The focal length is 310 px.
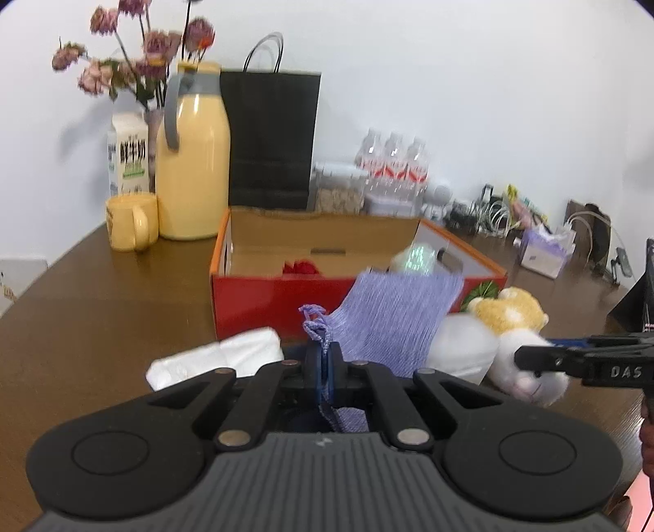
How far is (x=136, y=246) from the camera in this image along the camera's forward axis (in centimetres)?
40.3

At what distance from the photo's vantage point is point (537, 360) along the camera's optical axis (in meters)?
0.169

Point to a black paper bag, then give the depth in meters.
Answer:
(271, 139), 0.579 meters

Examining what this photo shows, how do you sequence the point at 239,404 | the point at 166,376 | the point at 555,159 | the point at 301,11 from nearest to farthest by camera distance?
1. the point at 239,404
2. the point at 166,376
3. the point at 301,11
4. the point at 555,159

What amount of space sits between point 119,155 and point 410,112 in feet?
2.273

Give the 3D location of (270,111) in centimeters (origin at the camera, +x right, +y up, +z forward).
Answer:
(-11.2, 33.2, 55.5)

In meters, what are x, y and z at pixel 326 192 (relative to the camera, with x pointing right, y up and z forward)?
(0.002, 0.173, 0.633)

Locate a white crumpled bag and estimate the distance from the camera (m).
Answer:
[220, 359], 0.219 m

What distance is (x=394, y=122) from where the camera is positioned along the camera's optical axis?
2.326 feet

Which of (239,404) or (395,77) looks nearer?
(239,404)

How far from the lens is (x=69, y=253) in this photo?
0.390 m

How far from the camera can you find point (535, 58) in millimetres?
653

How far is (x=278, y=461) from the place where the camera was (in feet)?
0.167

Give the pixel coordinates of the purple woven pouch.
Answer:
[399, 317]

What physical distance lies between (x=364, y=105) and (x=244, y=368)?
697mm

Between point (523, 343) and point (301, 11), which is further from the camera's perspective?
point (301, 11)

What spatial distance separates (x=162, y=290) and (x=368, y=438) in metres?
0.348

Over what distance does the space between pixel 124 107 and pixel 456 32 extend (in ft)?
3.009

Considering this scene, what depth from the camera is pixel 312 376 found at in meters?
0.104

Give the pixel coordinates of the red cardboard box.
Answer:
(285, 298)

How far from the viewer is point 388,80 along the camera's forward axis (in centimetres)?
65.6

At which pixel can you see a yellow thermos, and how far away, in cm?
(191, 163), 44.1 cm
